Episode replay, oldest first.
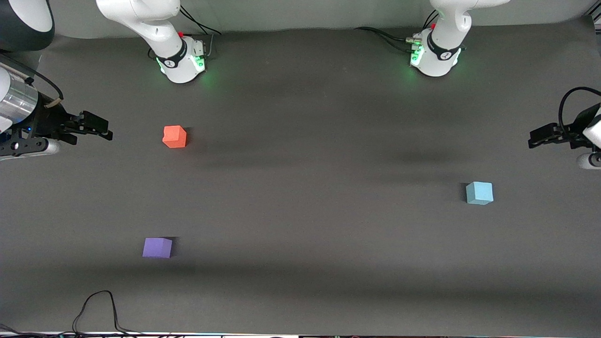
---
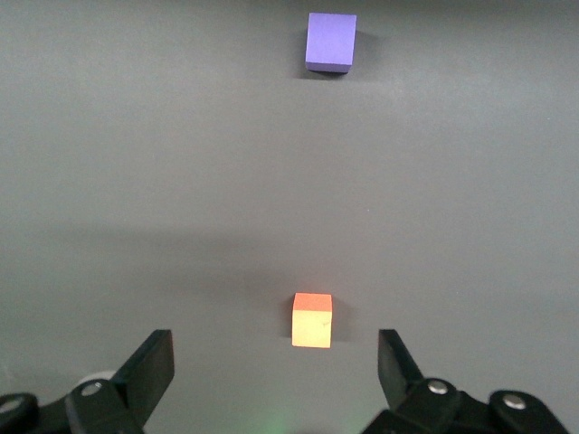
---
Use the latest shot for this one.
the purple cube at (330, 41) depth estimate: 454 mm
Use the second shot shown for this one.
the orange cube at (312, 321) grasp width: 62 mm
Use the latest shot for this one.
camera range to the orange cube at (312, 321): 542 mm
